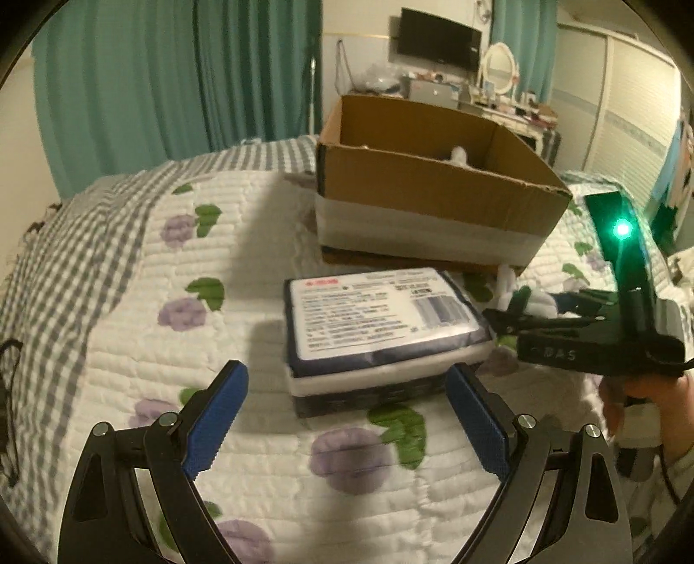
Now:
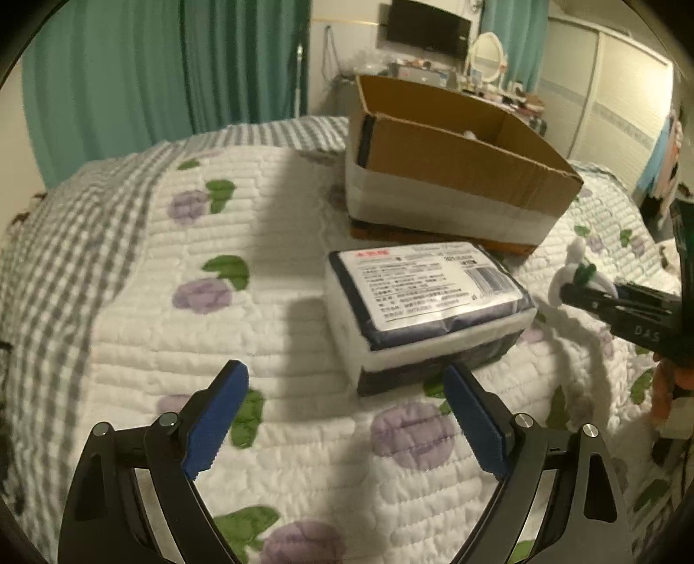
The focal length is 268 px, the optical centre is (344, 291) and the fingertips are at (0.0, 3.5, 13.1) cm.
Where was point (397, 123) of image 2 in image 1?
[348, 150]
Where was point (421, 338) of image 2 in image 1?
[344, 369]
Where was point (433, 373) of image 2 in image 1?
[370, 402]
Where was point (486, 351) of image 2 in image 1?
[432, 384]
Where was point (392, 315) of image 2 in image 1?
[318, 345]
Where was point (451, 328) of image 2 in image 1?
[379, 361]
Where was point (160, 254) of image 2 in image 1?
[152, 274]
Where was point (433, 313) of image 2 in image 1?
[361, 345]
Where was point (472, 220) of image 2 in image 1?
[445, 243]
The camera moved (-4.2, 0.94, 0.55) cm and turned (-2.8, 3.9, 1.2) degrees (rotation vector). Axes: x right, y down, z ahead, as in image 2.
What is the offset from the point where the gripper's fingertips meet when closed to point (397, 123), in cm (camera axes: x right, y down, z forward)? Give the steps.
In image 1: (348, 150)
Lens distortion: too large to triangulate
Depth by eye ≈ 14.1 cm
Right of the camera ≈ 3.3 cm
Down from the camera ≈ -10.5 cm
From the fingertips = (right, down, depth) − fingertips = (3.3, -10.5, 14.1) − (0.0, 3.5, 13.1) = (3.3, -14.0, 1.0) cm
Between the fingers? no
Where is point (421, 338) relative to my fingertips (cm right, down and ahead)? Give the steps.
In image 1: (344, 369)
Lens distortion: small
With the camera's turn undone = (344, 369) rotated by (2.8, -3.9, -1.2) degrees = (327, 355)
Disparity in x = 327 − 421 = -94 px
Pixels from centre = 327 − 344 = -17 px
Depth = (focal length × move right − pixels from centre × move ahead) / disparity = (268 × (-4.2) − (-17) × 0.55) / (-94) = (-1125.6 − (-9.35)) / (-94) = -1116.25 / (-94) = 11.9 cm
Right of the camera ≈ 3.6 cm
Down from the camera ≈ 2.1 cm
From the fingertips = (right, down, depth) − fingertips = (3.6, 2.1, 11.9) − (0.0, 3.5, 13.1) = (3.6, -1.4, -1.2) cm
Between the fingers? maybe
